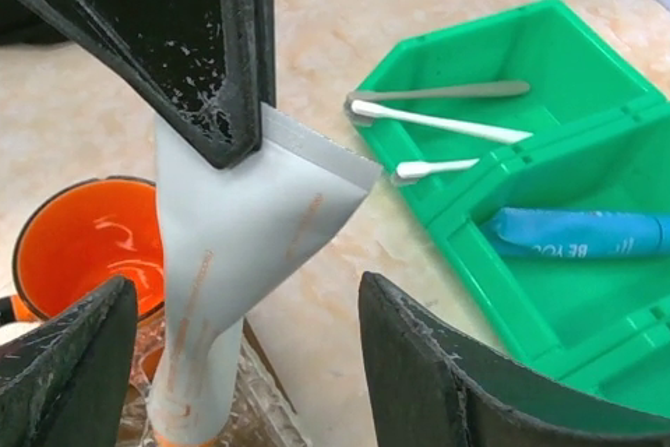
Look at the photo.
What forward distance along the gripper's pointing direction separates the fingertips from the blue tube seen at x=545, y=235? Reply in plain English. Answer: The forward distance from the fingertips along the tool axis to the blue tube seen at x=545, y=235 is 0.161 m.
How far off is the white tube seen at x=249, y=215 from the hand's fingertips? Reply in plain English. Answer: The white tube seen at x=249, y=215 sits 0.028 m from the gripper's fingertips.
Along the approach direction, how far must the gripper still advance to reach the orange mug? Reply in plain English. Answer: Looking down the gripper's axis, the fingertips are behind the orange mug by 0.120 m.
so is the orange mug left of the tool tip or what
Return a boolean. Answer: True
